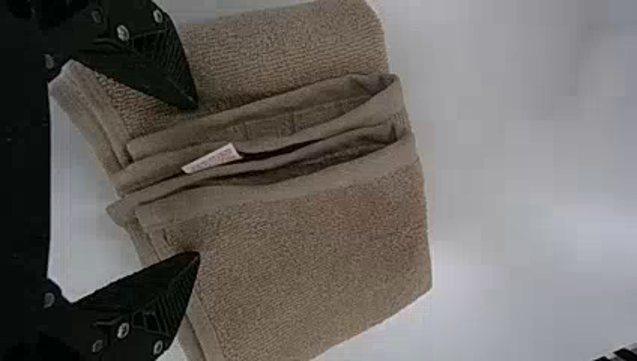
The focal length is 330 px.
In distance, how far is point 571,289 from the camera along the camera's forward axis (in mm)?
369

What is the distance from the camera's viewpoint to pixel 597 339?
0.413m

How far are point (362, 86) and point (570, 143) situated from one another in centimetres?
24.0

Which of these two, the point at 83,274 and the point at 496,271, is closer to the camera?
the point at 83,274

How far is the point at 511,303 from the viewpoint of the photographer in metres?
0.339

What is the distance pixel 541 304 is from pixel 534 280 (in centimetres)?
3.9

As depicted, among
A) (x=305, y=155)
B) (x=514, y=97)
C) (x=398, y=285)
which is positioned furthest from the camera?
(x=514, y=97)

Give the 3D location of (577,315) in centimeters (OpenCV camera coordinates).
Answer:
(30.3, 16.2, 38.6)

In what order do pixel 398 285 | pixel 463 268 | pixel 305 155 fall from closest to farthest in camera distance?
pixel 305 155 < pixel 398 285 < pixel 463 268

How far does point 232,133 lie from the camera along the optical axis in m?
0.200

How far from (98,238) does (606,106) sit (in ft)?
1.433

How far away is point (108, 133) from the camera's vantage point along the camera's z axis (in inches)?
7.05

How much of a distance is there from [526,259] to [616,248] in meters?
0.145

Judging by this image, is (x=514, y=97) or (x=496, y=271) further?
(x=496, y=271)

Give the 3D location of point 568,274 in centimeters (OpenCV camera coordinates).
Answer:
(27.3, 10.6, 36.0)

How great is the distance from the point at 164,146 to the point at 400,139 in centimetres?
14.2

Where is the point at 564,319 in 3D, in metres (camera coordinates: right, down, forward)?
(0.282, 0.165, 0.379)

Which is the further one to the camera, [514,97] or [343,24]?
[514,97]

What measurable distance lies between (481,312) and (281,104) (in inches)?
11.32

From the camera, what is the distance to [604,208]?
13.80 inches

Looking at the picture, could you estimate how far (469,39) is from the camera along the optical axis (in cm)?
24.4

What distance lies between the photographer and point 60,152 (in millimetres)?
177

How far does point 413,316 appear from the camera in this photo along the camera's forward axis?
0.975 feet
